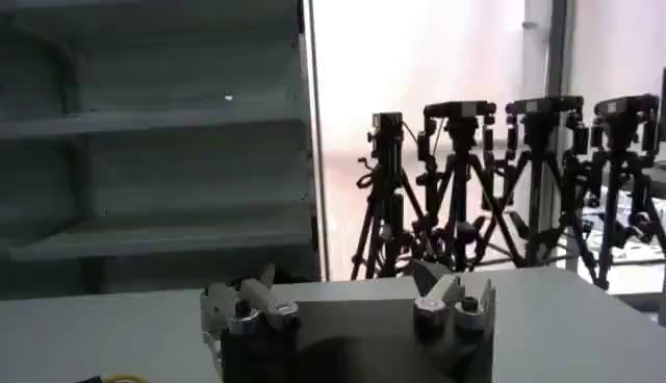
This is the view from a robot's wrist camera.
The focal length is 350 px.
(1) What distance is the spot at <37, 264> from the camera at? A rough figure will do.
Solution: Maybe 44 in.
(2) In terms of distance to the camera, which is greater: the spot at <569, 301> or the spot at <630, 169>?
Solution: The spot at <630, 169>, it's more distant.
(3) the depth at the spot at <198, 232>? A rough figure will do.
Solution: I'd say 43 in.
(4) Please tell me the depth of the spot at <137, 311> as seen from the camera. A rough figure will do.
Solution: Maybe 19 in.
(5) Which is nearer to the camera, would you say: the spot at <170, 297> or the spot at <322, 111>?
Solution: Going with the spot at <170, 297>.
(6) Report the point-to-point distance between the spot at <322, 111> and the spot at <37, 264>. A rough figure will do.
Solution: My estimate is 46 in.
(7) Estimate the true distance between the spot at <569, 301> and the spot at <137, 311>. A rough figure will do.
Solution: About 24 in, straight-line.
